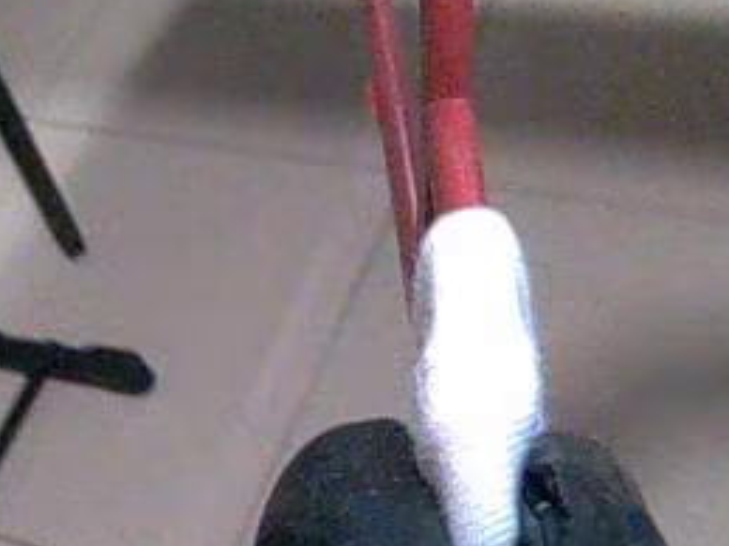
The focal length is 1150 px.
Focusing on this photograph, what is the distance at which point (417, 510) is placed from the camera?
0.246 feet

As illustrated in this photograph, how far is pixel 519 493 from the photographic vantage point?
0.255ft

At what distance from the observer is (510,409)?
8.3 centimetres

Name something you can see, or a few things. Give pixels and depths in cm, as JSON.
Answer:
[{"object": "white cloth", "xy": [477, 375], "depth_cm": 8.5}]

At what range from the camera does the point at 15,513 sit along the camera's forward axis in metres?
1.103
